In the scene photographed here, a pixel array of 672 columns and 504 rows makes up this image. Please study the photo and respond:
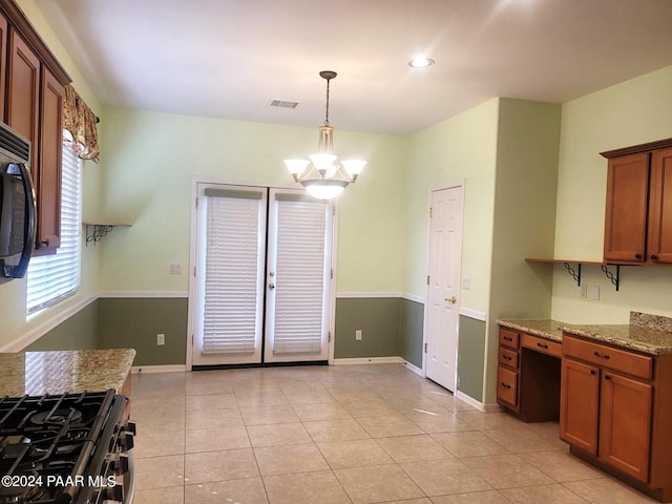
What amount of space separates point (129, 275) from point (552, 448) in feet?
14.0

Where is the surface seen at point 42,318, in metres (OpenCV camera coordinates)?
(-1.89, 0.43, 3.22)

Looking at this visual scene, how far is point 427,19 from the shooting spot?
284 cm

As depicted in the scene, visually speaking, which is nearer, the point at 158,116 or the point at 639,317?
the point at 639,317

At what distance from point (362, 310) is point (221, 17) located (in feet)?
12.8

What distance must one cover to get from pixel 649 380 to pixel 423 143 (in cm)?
350

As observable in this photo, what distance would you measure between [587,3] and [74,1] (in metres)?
2.78

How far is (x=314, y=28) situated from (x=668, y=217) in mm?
2506

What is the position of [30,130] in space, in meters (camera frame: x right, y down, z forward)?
(-1.28, -0.51, 2.10)

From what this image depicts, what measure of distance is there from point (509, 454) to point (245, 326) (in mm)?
3121

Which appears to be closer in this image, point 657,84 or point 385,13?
point 385,13

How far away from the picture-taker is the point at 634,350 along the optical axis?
2.98m

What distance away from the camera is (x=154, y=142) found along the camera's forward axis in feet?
17.4

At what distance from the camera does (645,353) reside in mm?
2916

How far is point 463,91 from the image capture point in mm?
4188

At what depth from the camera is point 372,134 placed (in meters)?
5.95

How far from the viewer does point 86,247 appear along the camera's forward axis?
15.1 feet

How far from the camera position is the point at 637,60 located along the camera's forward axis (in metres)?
3.37

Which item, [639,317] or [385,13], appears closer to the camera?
[385,13]

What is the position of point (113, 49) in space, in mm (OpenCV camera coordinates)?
(-1557, -1417, 3504)

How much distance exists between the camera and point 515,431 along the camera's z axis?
399cm

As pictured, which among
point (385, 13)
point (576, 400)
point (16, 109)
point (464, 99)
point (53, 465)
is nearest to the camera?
point (53, 465)

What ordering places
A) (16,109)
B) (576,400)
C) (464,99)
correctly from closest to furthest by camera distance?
1. (16,109)
2. (576,400)
3. (464,99)
